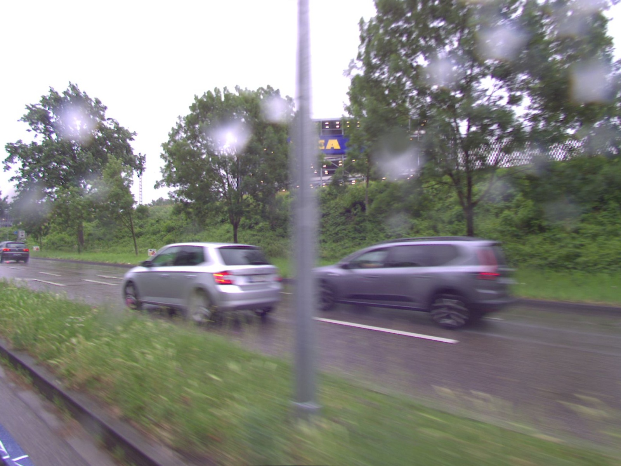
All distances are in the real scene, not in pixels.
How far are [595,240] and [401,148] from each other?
35.1ft

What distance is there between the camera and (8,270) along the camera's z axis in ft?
73.0

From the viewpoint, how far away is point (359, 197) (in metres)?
29.3

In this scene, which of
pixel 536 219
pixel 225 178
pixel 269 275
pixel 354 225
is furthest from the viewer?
pixel 354 225

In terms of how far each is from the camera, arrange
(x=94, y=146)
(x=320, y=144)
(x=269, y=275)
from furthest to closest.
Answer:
(x=94, y=146)
(x=269, y=275)
(x=320, y=144)

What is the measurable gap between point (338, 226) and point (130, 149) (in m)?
38.3

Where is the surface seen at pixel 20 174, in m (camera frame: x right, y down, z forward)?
(-35.83, -7.03, 46.38)

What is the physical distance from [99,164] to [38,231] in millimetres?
11394

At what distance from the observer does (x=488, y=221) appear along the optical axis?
21.9m

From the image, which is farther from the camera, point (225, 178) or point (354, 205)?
point (354, 205)

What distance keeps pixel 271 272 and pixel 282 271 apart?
0.78 ft

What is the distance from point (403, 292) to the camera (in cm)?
757

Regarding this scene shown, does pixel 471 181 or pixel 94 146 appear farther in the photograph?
pixel 94 146

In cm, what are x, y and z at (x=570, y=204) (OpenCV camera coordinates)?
(833, -87, 1277)

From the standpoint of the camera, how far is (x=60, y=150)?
45.6m

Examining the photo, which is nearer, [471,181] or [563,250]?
[563,250]

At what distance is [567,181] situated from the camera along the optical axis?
1294 cm

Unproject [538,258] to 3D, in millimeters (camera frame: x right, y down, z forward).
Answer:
(3593, 387, 6281)

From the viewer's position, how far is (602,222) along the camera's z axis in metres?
18.4

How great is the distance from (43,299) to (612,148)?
77.3 feet

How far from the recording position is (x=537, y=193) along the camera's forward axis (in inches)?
886

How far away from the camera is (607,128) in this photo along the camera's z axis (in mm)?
18933

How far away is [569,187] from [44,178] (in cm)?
5315
